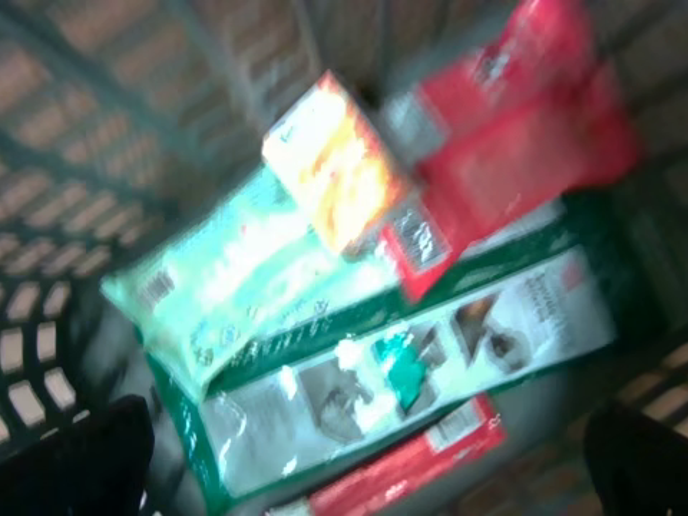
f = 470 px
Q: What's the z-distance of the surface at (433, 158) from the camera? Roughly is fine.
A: Estimated at 250mm.
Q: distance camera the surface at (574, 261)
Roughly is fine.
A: Looks like 268mm.
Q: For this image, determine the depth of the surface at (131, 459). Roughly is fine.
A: 95mm from the camera.
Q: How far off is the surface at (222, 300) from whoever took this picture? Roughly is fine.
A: Its depth is about 253mm.
